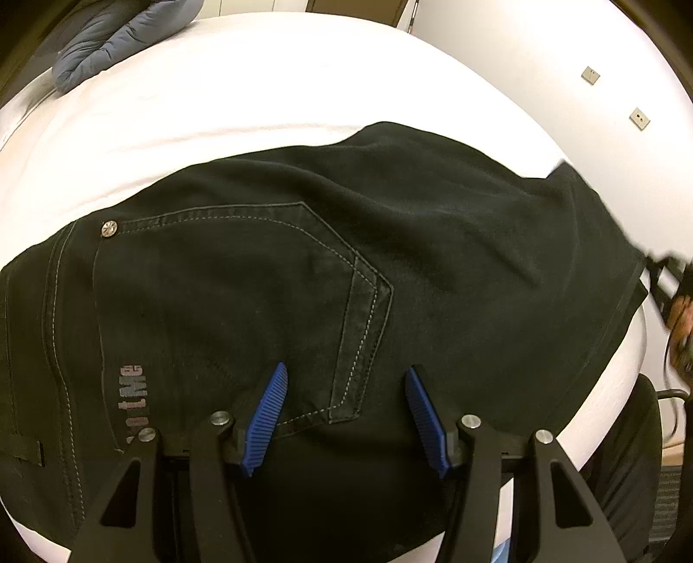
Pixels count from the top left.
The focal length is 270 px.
Check whether point column 535, row 233 lies at a greater depth than point column 531, row 376.
1: No
2: Yes
Answer: 2
Less than 61 millimeters between the lens and point column 350, row 264?
1: No
2: Yes
Answer: 1
From the camera's viewpoint, is point column 420, row 466 closer in than point column 432, row 276?
1: Yes
2: No
Answer: 1
What is the depth value of point column 444, row 255?
1: 100 millimeters
2: 149 millimeters
3: 222 millimeters
Answer: 2
distance from camera to point column 383, row 522?
1: 95 millimeters
2: 47 millimeters
3: 24 millimeters
Answer: 1
distance from point column 350, row 264 to point column 535, row 233?
1: 75 millimeters
2: 173 millimeters
3: 114 millimeters
Answer: 2
For the log: distance between point column 432, row 276 and point column 383, row 522?
1: 137 millimeters
2: 98 millimeters
Answer: 1
